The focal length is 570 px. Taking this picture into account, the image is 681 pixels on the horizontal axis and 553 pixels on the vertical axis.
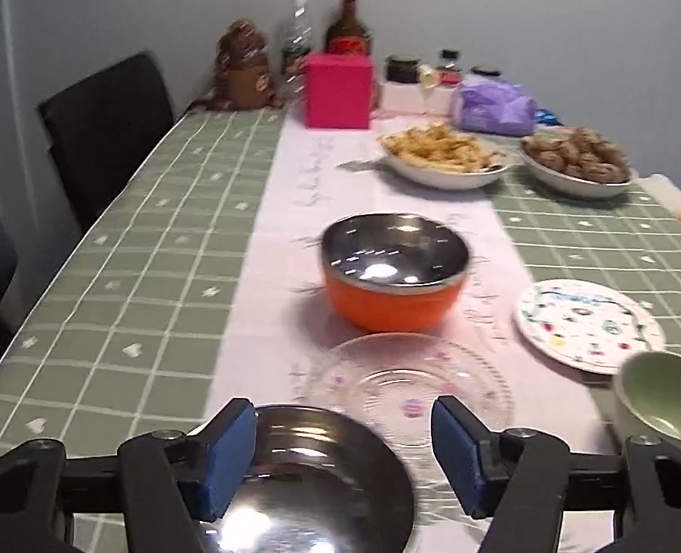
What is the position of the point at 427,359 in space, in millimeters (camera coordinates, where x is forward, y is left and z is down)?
(444, -69, 66)

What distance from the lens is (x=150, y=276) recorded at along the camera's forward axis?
53.6cm

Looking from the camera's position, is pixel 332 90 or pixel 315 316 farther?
pixel 332 90

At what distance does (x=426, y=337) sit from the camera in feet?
1.491

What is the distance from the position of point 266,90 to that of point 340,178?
392mm

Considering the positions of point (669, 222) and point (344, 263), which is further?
point (669, 222)

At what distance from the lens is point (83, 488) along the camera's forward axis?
8.9 cm

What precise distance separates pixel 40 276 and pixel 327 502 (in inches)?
54.26

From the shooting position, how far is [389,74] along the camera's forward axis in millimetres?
1081

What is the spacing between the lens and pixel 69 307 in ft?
1.598

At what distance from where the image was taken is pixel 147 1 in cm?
104.6

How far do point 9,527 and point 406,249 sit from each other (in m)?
0.457

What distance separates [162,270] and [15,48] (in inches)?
36.74

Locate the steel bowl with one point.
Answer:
(316,497)

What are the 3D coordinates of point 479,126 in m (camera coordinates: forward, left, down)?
(1.000, -0.257, -0.277)

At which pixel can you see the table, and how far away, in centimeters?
(126, 269), 54.8 centimeters

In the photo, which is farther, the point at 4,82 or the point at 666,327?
the point at 4,82

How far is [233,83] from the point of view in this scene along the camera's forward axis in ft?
3.351

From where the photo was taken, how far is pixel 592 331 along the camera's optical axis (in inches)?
19.05
